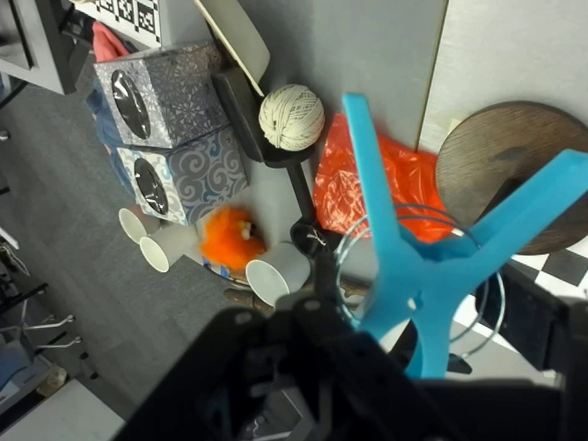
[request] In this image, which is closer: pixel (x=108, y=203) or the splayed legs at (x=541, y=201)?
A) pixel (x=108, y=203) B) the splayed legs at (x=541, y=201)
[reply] B
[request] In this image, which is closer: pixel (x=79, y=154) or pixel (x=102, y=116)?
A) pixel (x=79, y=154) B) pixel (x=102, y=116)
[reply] B
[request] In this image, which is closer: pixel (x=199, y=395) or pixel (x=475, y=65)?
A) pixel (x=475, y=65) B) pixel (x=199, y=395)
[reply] B
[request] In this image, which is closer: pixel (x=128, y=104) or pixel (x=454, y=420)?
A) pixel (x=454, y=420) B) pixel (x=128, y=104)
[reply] A
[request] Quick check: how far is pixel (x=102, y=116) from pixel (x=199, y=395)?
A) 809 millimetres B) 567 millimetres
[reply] A
